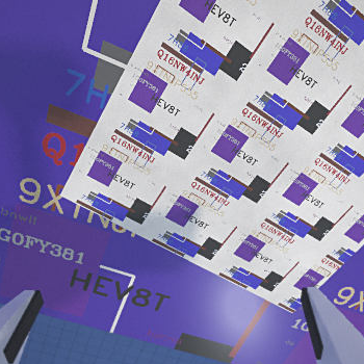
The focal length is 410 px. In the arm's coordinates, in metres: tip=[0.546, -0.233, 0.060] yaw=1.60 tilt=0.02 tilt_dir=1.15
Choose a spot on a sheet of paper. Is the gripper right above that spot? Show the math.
Sheet of paper: pixel (300, 120)
Where the gripper would land: (186, 147)
Gap right in the picture ≈ 0.073 m
Gap up in the picture ≈ 0.018 m
Picture right, in the arm's axes = (cos(yaw), sin(yaw)) = (cos(1.60), sin(1.60)) = (-0.029, 1.000)
Picture up, in the arm's axes = (-sin(yaw), cos(yaw)) = (-1.000, -0.029)
Move = gap right · picture right + gap up · picture up = 0.073 · (-0.029, 1.000) + 0.018 · (-1.000, -0.029) = (-0.020, 0.072) m
New position = tip + move = (0.546, -0.233) + (-0.020, 0.072) = (0.526, -0.161) m
Distance to move = √((-0.020)² + 0.072²) = 0.075 m
Lined up (within 0.02 m)? 0.075 ≥ 0.02, so no
